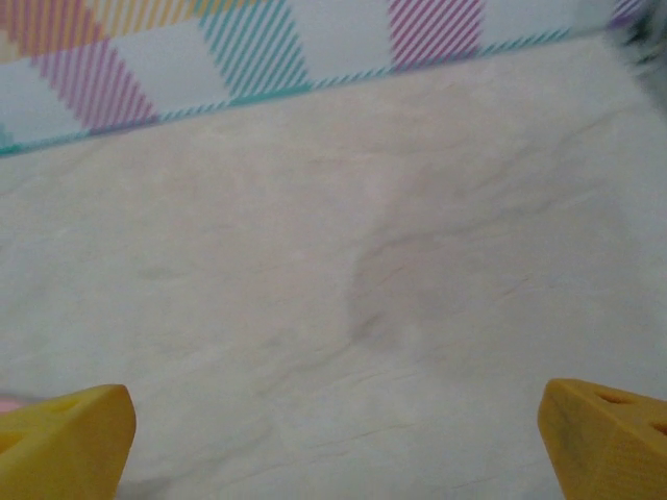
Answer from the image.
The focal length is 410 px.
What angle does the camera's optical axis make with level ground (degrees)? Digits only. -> 57
